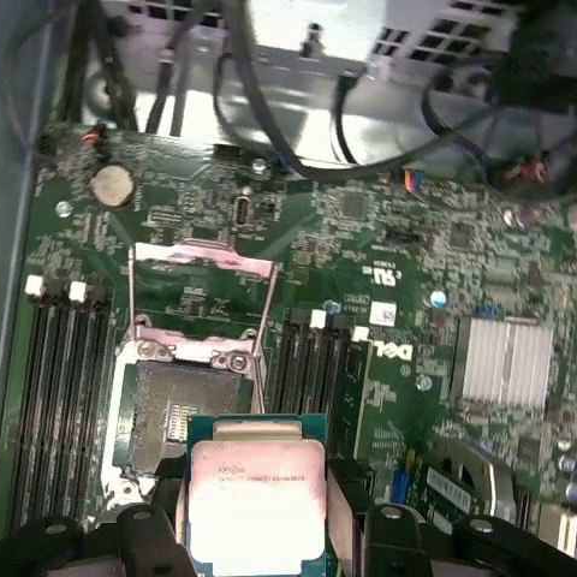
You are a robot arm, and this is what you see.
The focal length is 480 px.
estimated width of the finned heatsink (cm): 4
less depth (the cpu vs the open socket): cpu
